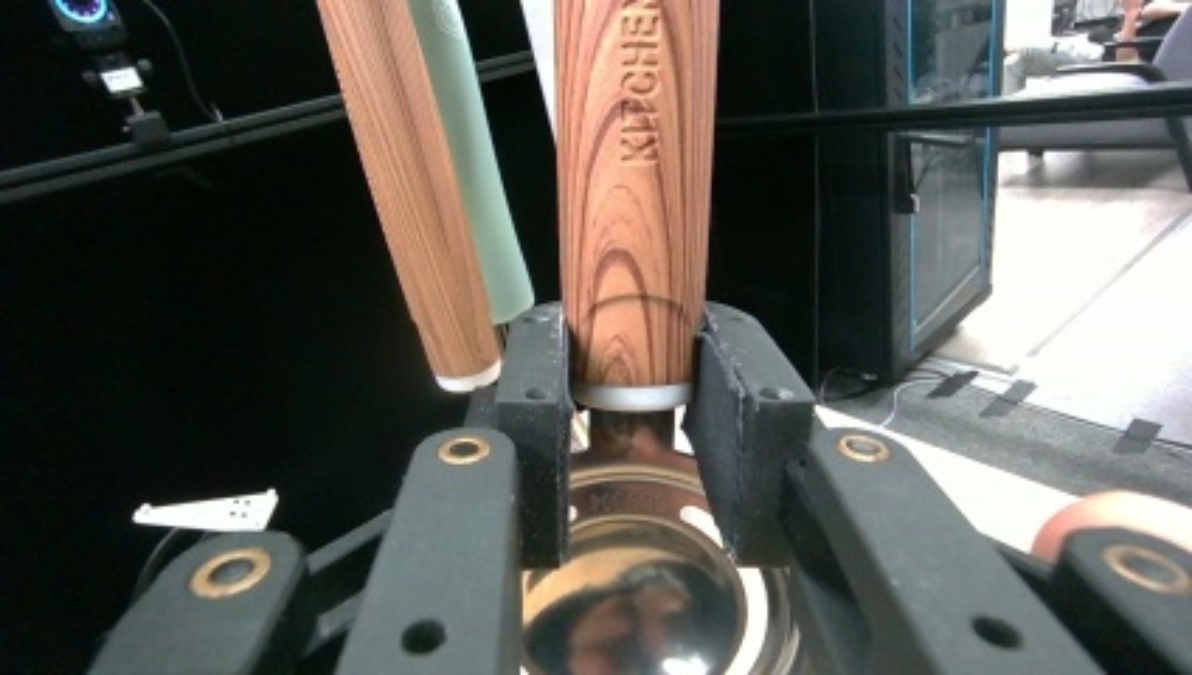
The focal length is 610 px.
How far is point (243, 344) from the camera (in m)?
1.052
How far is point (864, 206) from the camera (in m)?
1.388
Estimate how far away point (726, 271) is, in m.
1.566
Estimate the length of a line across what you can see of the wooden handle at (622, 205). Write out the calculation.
Actual span ≈ 2.3 cm
Edge pixels: (560, 205), (707, 205)
Apparent span = 707 - 560 = 147 px
